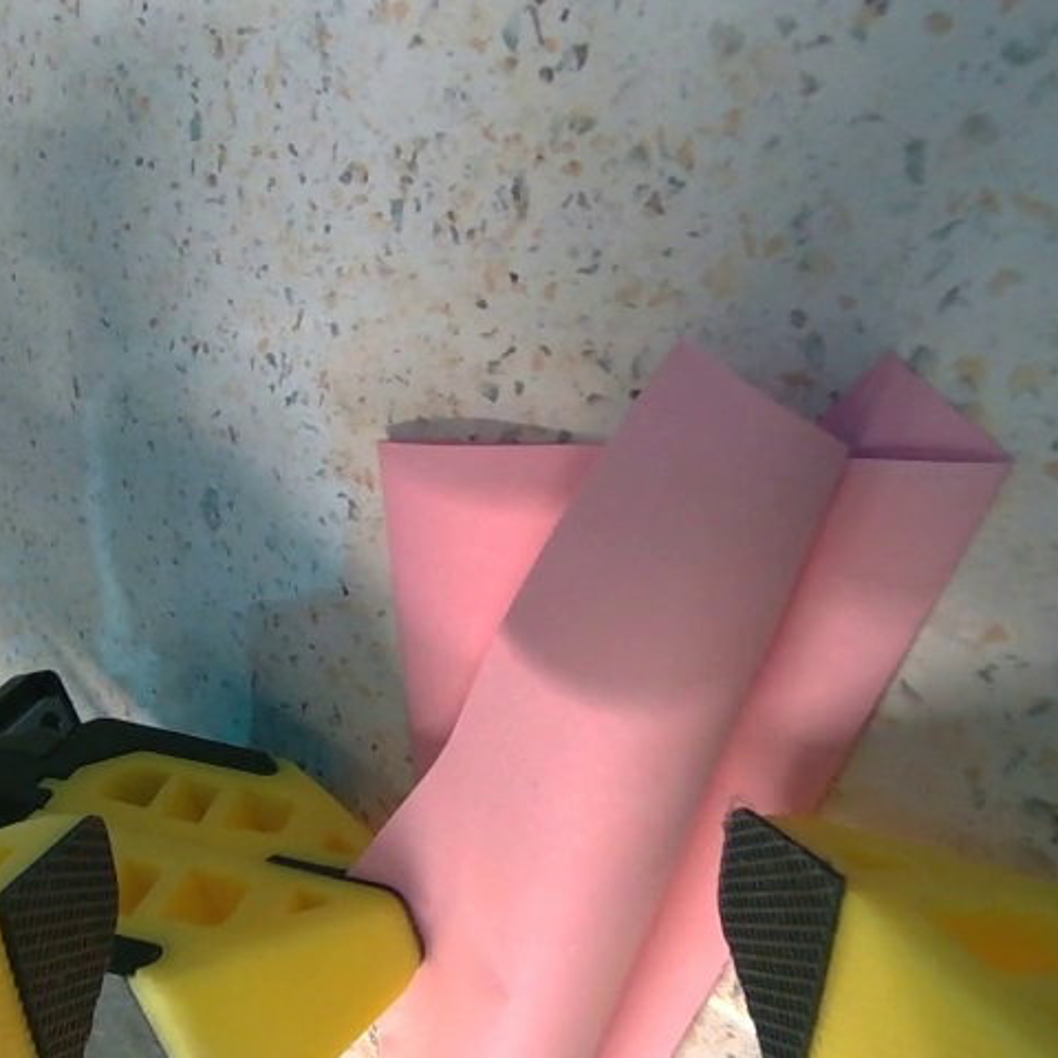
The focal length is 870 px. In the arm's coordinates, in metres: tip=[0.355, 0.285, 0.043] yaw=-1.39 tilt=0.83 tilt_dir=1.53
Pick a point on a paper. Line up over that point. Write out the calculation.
Paper: at (596, 600)
Spot straight below the gripper: (528, 791)
Error right in the picture ≈ 0.007 m
Error up in the picture ≈ 0.026 m
Picture right, in the arm's axes = (cos(yaw), sin(yaw)) = (cos(-1.39), sin(-1.39)) = (0.180, -0.984)
Picture up, in the arm's axes = (-sin(yaw), cos(yaw)) = (0.984, 0.180)
Move = error right · picture right + error up · picture up = 0.007 · (0.180, -0.984) + 0.026 · (0.984, 0.180) = (0.027, -0.002) m
Target = tip + move = (0.355, 0.285) + (0.027, -0.002) = (0.382, 0.283) m
Distance to move = √(0.027² + (-0.002)²) = 0.027 m
Lined up before the move (within 0.02 m)? 0.027 ≥ 0.02, so no
